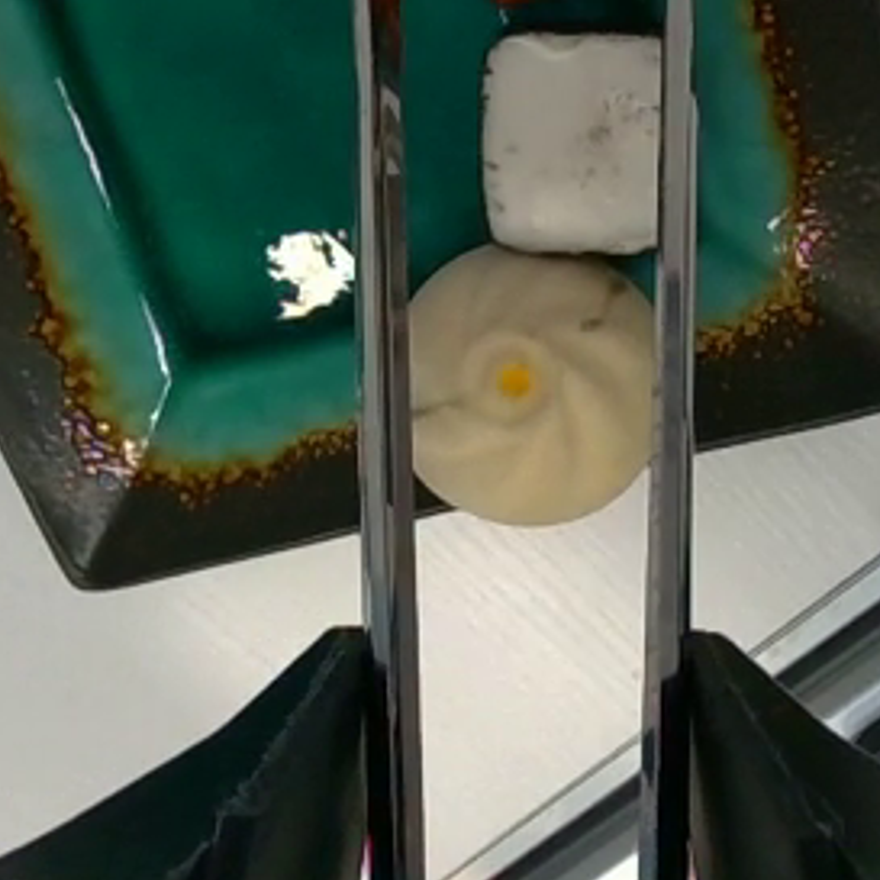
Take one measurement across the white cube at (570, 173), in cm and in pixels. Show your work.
True span ~ 4.1 cm
Edge pixels: (570, 33), (570, 253)
Span in the image = 253 - 33 = 220 px
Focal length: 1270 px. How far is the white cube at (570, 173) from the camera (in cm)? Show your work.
Depth = focal length * true span / span in the image = 1270 * 4.1 / 220 = 23.7 cm
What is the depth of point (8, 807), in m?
0.37
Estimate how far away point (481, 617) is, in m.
0.33
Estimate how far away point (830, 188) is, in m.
0.25
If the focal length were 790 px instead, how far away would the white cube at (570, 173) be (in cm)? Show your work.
Depth = focal length * true span / span in the image = 790 * 4.1 / 220 = 14.7 cm
